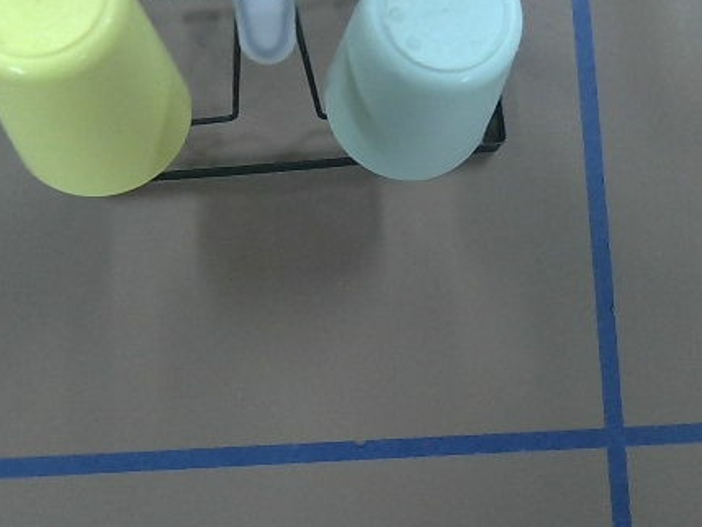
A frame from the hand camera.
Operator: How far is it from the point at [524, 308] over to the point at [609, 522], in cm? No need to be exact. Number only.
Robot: 12
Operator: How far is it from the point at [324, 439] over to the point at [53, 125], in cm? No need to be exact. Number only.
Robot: 21
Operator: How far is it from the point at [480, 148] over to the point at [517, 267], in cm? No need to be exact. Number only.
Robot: 7
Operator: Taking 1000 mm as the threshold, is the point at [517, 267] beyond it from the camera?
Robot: no
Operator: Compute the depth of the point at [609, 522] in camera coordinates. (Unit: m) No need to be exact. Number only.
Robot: 0.40
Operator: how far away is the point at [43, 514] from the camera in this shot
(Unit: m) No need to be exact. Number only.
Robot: 0.40
